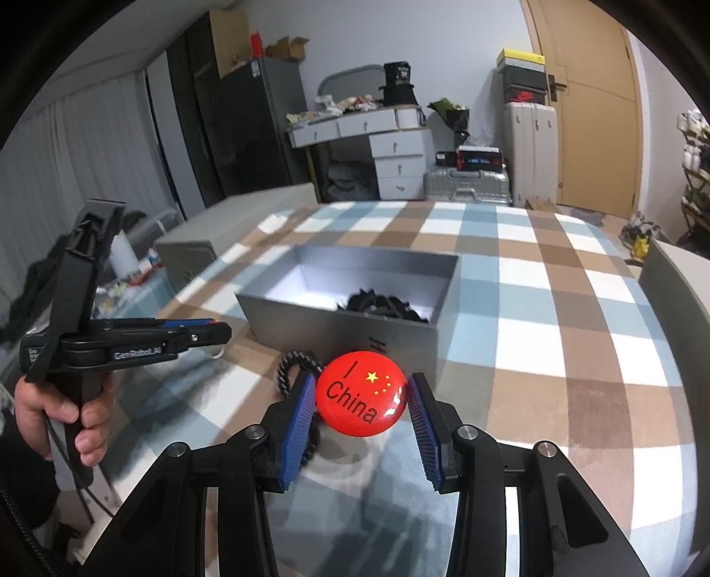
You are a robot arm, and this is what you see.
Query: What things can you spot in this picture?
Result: I can see a round red badge, a gray open box, a braided black loop, a checkered tablecloth, black grippers, a hand, a white desk with drawers, suitcases, a door and shoes on a rack.
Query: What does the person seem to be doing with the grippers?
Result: They seem to be using hand-held grippers to pick up or move a round red badge near an open box.
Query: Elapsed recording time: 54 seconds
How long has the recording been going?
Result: The recording has been going for 54 seconds.
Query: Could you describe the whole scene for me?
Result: This is a fisheye view of a room with a table covered in a checkered cloth, where a gripper is at a round red badge in front of a gray open box. A hand on the left holds a second black gripper device. Behind the table are a white desk with drawers, a dark cabinet, stacked cases and a wooden door.
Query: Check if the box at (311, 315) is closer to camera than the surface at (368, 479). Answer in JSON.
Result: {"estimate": false}
